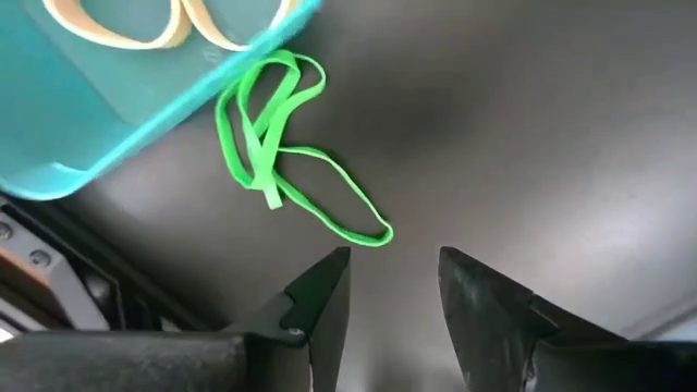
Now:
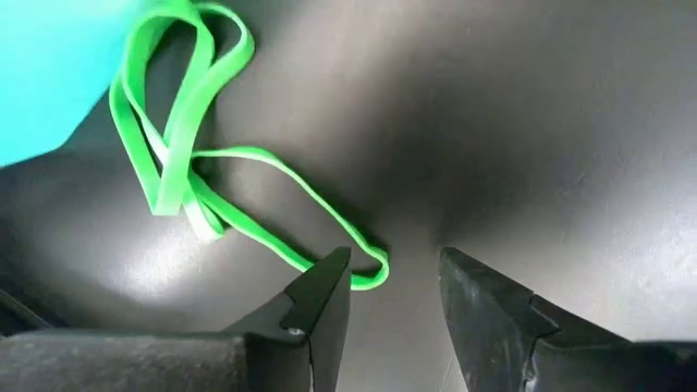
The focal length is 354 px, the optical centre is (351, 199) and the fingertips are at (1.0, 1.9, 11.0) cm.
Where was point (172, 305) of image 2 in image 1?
[238, 257]
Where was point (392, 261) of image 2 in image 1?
[396, 228]
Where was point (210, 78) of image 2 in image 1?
[289, 103]
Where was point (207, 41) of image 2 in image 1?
[294, 80]
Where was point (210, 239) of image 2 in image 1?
[276, 207]
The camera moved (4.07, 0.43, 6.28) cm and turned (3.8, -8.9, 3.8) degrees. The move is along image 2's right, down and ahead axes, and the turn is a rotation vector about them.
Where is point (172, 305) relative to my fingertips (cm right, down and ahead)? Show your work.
Same point in image 1: (238, 257)
Lens distortion: small
With the camera's turn undone = (238, 257) rotated by (-3.8, 8.9, -3.8) degrees = (300, 284)
Parallax in x = 300 − 172 = 128 px
Pixels from centre = 300 − 351 = -51 px
Depth = (focal length × move right − pixels from centre × move ahead) / parallax = (354 × 4.07 − (-51) × 6.28) / 128 = (1440.78 − (-320.28)) / 128 = 1761.06 / 128 = 13.8 cm
Right of the camera = (x − centre x) × depth / focal length = (172 − 351) × 13.8 / 354 = -7.0 cm
Down from the camera = (y − centre y) × depth / focal length = (305 − 199) × 13.8 / 354 = 4.1 cm
From the fingertips = (right, down, depth) − fingertips = (-7.0, 4.1, 13.8) − (1.0, 1.9, 11.0) = (-8.0, 2.2, 2.8) cm
Between the fingers? no
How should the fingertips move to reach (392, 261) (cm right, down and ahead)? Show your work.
Same point in image 1: (396, 228)
Lens distortion: small
With the camera's turn undone = (396, 228) rotated by (-3.8, 8.9, -3.8) degrees = (457, 248)
Parallax in x = 457 − 392 = 65 px
Pixels from centre = 457 − 351 = 106 px
Depth = (focal length × move right − pixels from centre × move ahead) / parallax = (354 × 4.07 − 106 × 6.28) / 65 = (1440.78 − 665.68) / 65 = 775.1 / 65 = 11.9 cm
Right of the camera = (x − centre x) × depth / focal length = (392 − 351) × 11.9 / 354 = 1.4 cm
Down from the camera = (y − centre y) × depth / focal length = (261 − 199) × 11.9 / 354 = 2.1 cm
From the fingertips = (right, down, depth) − fingertips = (1.4, 2.1, 11.9) − (1.0, 1.9, 11.0) = (0.4, 0.2, 0.9) cm
Between the fingers? maybe
